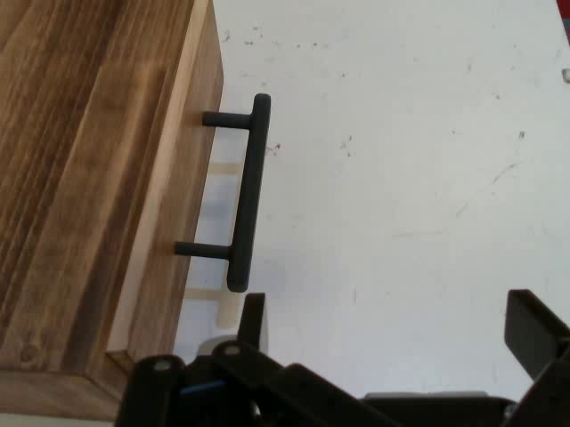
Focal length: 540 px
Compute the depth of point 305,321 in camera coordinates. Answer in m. Point 305,321 sits about 0.426 m away.
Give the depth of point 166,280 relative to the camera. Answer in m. Somewhere near 0.377 m.
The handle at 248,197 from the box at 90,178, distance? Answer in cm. Just about 11.7 cm.
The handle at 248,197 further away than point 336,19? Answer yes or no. no
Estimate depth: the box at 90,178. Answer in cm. 33.5 cm, roughly.
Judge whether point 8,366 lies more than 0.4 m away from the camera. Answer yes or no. no
